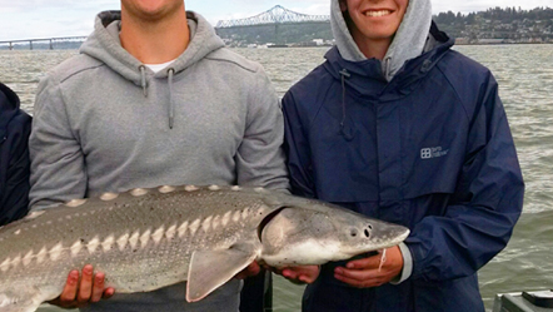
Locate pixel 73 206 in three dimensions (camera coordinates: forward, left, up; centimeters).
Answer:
(292, 86, -21)

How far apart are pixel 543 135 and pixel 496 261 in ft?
31.8

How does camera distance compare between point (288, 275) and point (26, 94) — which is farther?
point (26, 94)

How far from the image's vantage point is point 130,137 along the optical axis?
2.94 metres

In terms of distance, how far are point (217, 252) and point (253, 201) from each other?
264 mm

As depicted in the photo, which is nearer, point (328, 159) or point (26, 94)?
point (328, 159)

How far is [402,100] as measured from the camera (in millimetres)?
3092

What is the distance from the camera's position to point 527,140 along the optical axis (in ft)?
58.9

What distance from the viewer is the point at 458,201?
123 inches

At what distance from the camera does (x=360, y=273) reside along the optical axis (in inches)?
112

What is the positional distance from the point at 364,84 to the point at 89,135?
1.21m

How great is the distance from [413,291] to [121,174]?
1318 millimetres

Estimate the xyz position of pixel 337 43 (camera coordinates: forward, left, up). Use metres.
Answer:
(3.30, -0.28, 0.52)

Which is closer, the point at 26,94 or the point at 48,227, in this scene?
the point at 48,227

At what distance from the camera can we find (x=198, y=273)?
9.23 ft

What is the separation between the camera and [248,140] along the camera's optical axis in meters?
3.15

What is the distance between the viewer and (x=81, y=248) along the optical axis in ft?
9.41

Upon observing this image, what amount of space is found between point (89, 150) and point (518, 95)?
28803 millimetres

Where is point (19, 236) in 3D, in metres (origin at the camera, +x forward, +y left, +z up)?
(2.90, 1.09, -0.34)

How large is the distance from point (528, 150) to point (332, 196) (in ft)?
48.0

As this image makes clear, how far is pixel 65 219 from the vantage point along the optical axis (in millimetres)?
2891
